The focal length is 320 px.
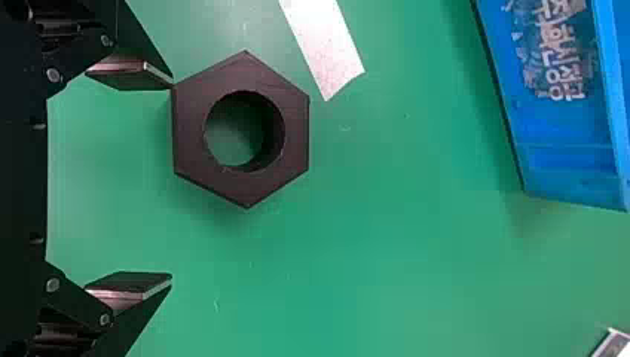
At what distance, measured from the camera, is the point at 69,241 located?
210 mm

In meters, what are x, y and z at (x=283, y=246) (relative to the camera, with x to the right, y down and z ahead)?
(-0.029, 0.055, 0.275)

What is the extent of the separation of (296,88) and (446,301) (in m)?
0.305

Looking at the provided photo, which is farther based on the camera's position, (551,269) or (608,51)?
(551,269)

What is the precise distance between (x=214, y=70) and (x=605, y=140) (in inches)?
13.76

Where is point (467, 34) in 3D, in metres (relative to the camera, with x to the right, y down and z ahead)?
(0.157, -0.153, 0.332)

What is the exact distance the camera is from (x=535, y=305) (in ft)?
1.473

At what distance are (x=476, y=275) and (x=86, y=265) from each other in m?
0.394

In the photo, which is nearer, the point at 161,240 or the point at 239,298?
the point at 161,240

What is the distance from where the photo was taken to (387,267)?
327 millimetres

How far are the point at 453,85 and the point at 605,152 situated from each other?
154 millimetres

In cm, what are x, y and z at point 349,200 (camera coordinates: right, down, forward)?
(3.1, 1.7, 29.8)

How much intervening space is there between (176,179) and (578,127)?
0.373 m

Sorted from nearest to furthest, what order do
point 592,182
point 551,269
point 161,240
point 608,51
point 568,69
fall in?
point 161,240 → point 608,51 → point 568,69 → point 592,182 → point 551,269

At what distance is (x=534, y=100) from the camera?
1.107 feet

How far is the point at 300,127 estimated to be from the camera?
214 millimetres

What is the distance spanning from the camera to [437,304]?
366mm

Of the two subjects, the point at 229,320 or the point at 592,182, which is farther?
the point at 592,182

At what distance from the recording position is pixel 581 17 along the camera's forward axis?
0.881 ft

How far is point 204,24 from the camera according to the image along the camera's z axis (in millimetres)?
228

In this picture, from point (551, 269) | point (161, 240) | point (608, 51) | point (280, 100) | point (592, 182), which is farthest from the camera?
point (551, 269)

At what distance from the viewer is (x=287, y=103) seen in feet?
0.682

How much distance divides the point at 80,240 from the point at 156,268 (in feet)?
0.171
